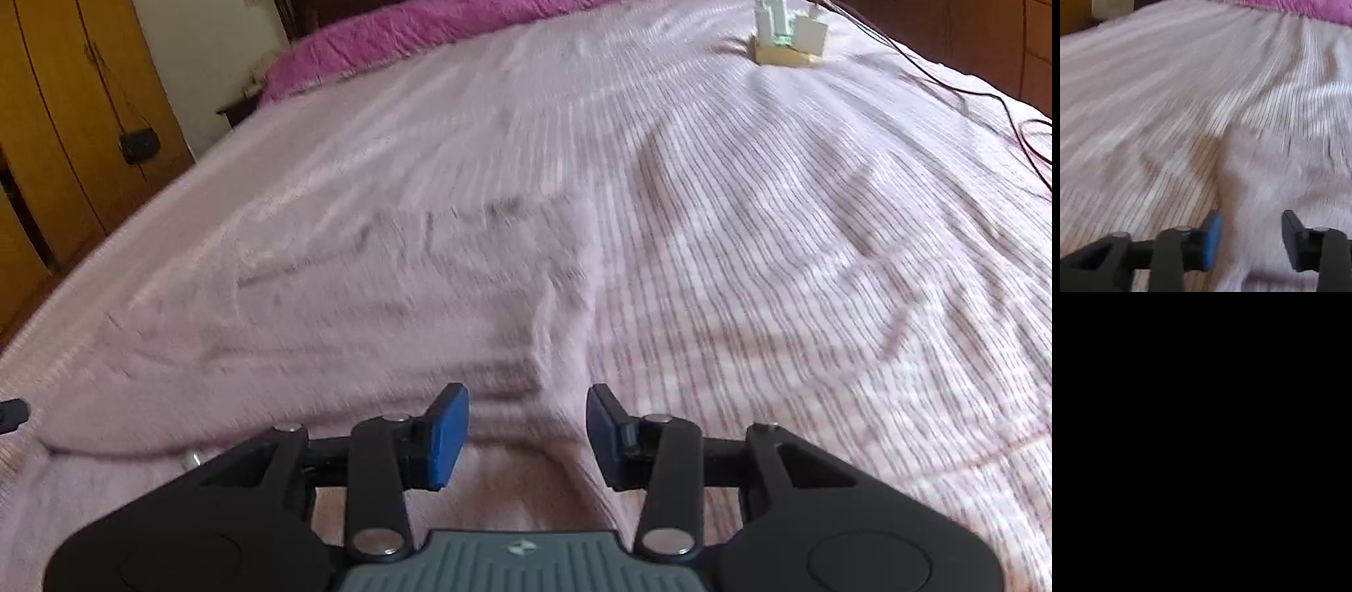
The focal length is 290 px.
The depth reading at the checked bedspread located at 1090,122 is 34.7 centimetres.
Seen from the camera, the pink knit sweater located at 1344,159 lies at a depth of 32.1 centimetres.
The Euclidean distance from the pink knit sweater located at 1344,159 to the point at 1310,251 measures 25.7 centimetres.
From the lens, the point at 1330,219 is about 23.7 centimetres away.
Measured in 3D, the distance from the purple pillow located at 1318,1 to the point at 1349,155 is 133.0 centimetres.
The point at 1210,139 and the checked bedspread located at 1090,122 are 15.4 centimetres apart.
